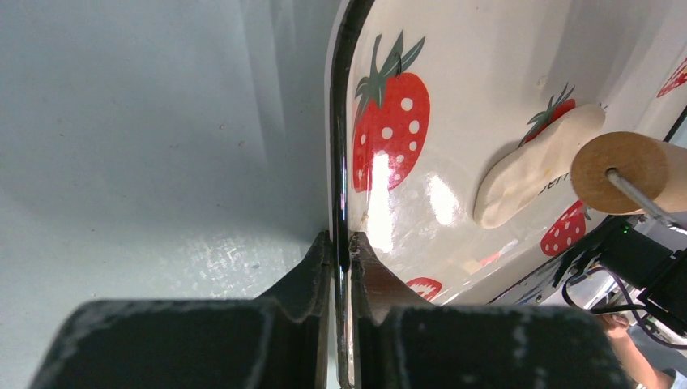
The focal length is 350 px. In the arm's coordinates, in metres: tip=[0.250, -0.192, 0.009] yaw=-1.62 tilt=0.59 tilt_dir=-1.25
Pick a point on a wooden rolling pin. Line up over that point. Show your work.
Wooden rolling pin: pixel (647, 160)
Spot straight below the gripper: (338, 234)
Offset right in the image ≈ 0.137 m
Offset up in the image ≈ 0.020 m
Image right, in the arm's axes = (cos(yaw), sin(yaw)) = (cos(-1.62), sin(-1.62)) = (-0.049, -0.999)
Image up, in the arm's axes = (-sin(yaw), cos(yaw)) = (0.999, -0.049)
Move = offset right × image right + offset up × image up = 0.137 × (-0.049, -0.999) + 0.020 × (0.999, -0.049) = (0.013, -0.138) m
Target = tip + move = (0.250, -0.192) + (0.013, -0.138) = (0.263, -0.330) m
Distance to move = √(0.013² + (-0.138)²) = 0.139 m
Lined up before the move (within 0.02 m)? 0.139 ≥ 0.02, so no
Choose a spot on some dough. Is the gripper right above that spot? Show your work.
Dough: pixel (539, 161)
Spot straight below the gripper: (338, 234)
Offset right in the image ≈ 0.139 m
Offset up in the image ≈ -0.007 m, after correcting for the viewing angle (in raw pixels, the point is above the landing spot)
Image right, in the arm's axes = (cos(yaw), sin(yaw)) = (cos(-1.62), sin(-1.62)) = (-0.049, -0.999)
Image up, in the arm's axes = (-sin(yaw), cos(yaw)) = (0.999, -0.049)
Move = offset right × image right + offset up × image up = 0.139 × (-0.049, -0.999) + (-0.007) × (0.999, -0.049) = (-0.014, -0.139) m
Target = tip + move = (0.250, -0.192) + (-0.014, -0.139) = (0.236, -0.331) m
Distance to move = √((-0.014)² + (-0.139)²) = 0.140 m
Lined up (within 0.02 m)? 0.140 ≥ 0.02, so no
